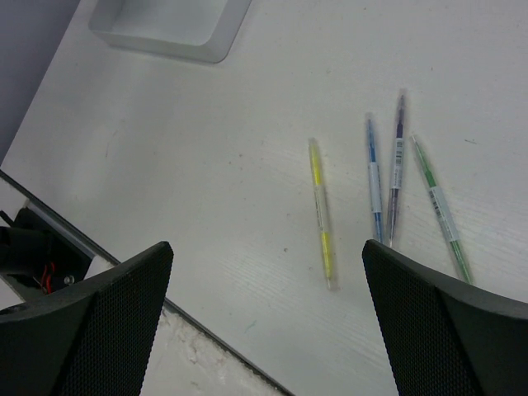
Looking through the camera, the green pen at [437, 202] is about 273 millimeters away.
The side offset from the fingertips to the yellow pen at [322, 210] works out to 51 millimeters right.
The straight-line distance between the gripper tips and the grey-purple pen at [396, 164] is 191 millimeters.
To bring the tool in line with the green pen at [437, 202], nudge it right.
The blue pen at [374, 177] appears at a camera distance of 299 millimeters.
To grasp the blue pen at [374, 177], the jaws have to slide right.
The remaining forward travel before the fingers are even with the yellow pen at [322, 210] is 115 millimeters.
